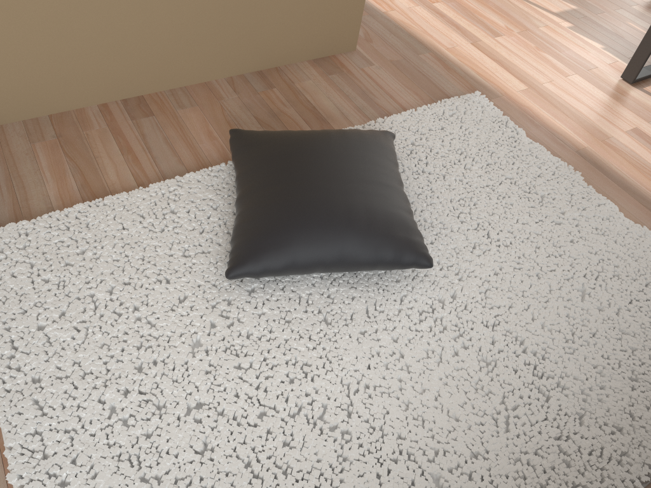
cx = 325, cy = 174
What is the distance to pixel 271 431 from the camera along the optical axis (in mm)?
1287

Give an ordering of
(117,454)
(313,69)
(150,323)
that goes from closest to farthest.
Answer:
1. (117,454)
2. (150,323)
3. (313,69)

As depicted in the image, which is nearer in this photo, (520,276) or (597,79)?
(520,276)

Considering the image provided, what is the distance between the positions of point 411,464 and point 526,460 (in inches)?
11.0

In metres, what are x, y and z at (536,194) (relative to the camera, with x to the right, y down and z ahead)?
(0.76, 0.07, 2.02)

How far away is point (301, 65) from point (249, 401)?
1.55 metres

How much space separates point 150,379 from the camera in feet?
4.37

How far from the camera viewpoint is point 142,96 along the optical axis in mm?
2172

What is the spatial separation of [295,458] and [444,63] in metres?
1.93

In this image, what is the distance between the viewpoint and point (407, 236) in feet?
5.19

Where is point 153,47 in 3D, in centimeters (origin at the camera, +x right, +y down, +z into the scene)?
(-64, -47, 207)

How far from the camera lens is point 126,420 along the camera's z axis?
4.19ft

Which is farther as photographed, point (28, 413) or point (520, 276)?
point (520, 276)

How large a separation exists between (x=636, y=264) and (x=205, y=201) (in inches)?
55.5

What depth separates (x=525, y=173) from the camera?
2.08 meters

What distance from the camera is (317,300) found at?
1.56 m

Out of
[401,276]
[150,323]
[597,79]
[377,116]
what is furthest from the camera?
[597,79]

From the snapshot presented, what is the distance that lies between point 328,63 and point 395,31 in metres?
0.51

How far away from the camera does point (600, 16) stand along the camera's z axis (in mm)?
3299

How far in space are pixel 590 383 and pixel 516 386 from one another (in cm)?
21

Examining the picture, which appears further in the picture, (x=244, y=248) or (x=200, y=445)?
(x=244, y=248)

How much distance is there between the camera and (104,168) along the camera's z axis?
1.86 metres

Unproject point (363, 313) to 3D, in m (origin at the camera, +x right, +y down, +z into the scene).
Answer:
(0.11, 0.38, 1.55)
